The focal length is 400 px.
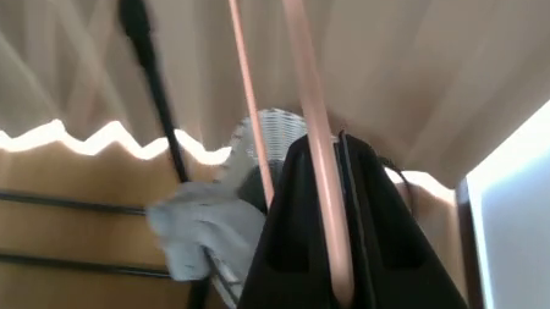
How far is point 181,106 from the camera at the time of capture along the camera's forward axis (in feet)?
3.48

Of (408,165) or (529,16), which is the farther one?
(408,165)

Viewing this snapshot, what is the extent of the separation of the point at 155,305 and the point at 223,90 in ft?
1.78

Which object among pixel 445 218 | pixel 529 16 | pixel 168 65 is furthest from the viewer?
pixel 445 218

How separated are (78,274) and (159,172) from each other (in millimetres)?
315

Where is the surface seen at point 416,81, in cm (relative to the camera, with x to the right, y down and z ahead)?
(33.4, -17.2, 92.6)

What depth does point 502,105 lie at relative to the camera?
88.0 centimetres

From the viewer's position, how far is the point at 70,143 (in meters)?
1.14

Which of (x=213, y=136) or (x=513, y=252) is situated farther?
(x=213, y=136)

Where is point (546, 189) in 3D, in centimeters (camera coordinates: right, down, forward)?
(59.4, 7.7, 83.0)

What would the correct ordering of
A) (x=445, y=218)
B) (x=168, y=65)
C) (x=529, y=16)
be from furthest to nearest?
1. (x=445, y=218)
2. (x=168, y=65)
3. (x=529, y=16)

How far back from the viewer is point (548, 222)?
2.688 ft

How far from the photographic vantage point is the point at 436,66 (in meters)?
0.87

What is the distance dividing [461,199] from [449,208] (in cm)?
4.7

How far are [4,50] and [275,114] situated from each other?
596 millimetres

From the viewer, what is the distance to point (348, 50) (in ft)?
2.81

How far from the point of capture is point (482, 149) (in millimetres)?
997

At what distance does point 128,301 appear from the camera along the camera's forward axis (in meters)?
0.96

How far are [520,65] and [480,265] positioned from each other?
533 mm

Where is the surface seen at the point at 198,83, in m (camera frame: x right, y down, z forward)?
(-0.181, -0.170, 0.979)

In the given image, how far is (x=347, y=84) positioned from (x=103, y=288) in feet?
2.51

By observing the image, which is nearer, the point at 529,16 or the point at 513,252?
the point at 529,16

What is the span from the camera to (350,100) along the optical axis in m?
1.01
